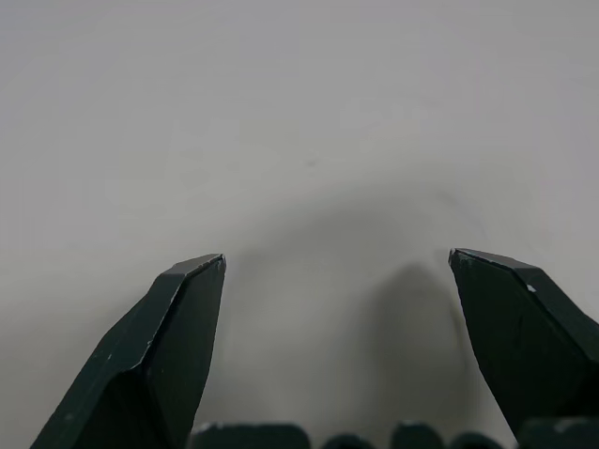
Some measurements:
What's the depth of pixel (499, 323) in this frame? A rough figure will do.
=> 0.08 m or so.
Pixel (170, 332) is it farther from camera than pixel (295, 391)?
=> no
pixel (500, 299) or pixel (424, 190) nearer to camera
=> The nearer one is pixel (500, 299).
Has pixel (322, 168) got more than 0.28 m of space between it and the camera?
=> no
